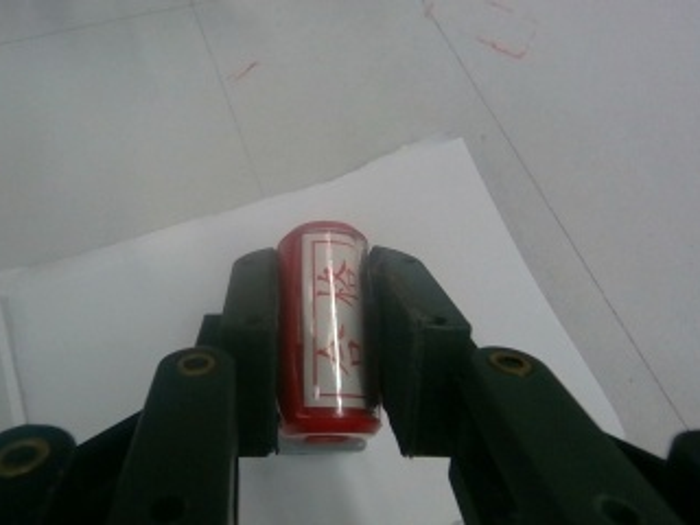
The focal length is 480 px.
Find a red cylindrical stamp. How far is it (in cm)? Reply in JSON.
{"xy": [329, 397], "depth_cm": 8.3}
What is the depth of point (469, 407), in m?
0.068
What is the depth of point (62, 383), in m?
0.132
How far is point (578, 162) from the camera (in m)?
0.167
